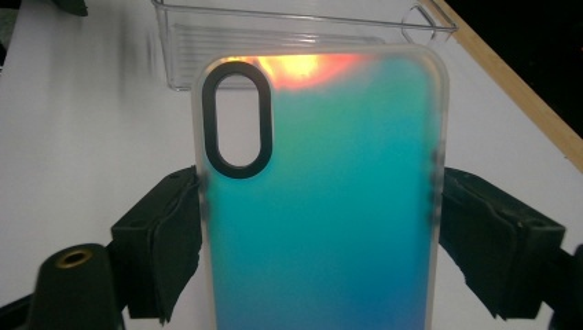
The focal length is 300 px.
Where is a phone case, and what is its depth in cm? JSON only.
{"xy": [321, 220], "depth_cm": 8.5}
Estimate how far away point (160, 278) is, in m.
0.062
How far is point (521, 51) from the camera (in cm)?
122.2
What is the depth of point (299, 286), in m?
0.088
